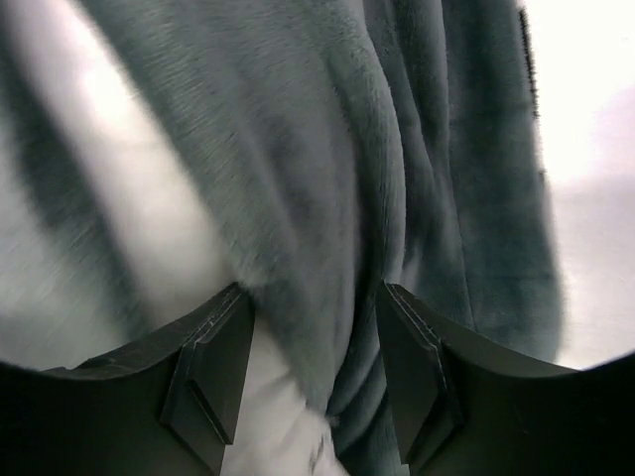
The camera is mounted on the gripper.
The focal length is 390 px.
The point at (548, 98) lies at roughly 0.190 metres from the camera.
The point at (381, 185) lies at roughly 0.150 metres from the camera.
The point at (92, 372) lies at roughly 0.063 metres from the camera.
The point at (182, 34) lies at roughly 0.117 metres from the camera.
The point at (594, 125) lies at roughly 0.183 metres from the camera.
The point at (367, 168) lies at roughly 0.149 metres from the camera.
